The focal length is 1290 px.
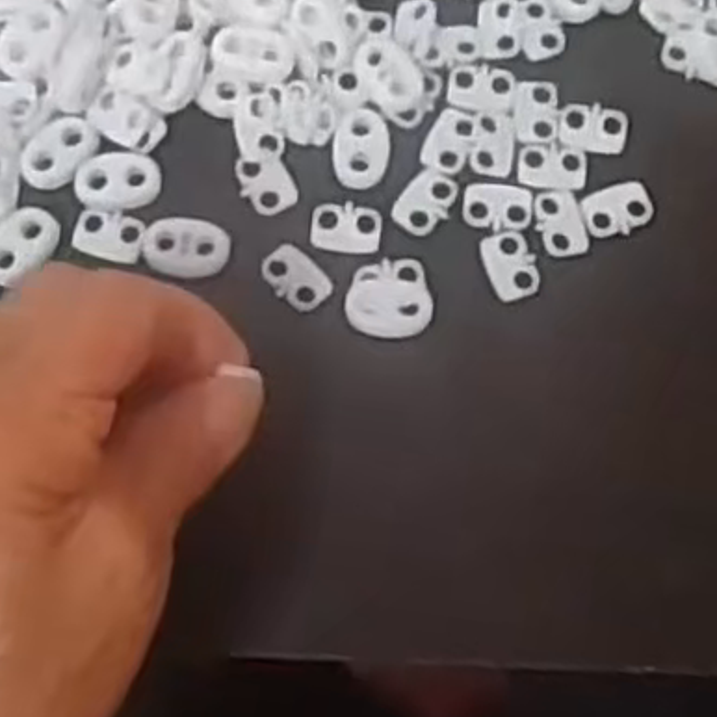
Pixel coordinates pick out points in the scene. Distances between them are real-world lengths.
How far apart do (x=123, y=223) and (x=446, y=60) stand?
0.099 metres

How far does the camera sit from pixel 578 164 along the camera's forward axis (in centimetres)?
34.5

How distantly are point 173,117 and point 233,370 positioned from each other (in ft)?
0.285

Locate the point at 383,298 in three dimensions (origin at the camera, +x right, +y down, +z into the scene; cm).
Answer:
(0.7, -1.6, 33.4)

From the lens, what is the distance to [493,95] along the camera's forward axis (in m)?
0.350

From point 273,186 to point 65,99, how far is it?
6.1cm

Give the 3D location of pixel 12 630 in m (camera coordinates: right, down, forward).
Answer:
(-0.063, 0.049, 0.241)

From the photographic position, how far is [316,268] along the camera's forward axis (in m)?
0.340

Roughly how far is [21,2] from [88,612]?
0.183m

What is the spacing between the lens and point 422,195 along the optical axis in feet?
1.131

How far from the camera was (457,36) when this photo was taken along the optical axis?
1.160 ft

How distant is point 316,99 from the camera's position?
0.346 meters

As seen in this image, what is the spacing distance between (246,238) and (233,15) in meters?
0.062

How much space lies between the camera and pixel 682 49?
13.77 inches

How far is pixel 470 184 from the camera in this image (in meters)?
0.345

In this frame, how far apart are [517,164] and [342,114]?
49 millimetres

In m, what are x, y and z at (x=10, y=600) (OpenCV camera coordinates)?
(-0.063, 0.044, 0.240)

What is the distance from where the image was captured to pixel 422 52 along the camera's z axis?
0.351m
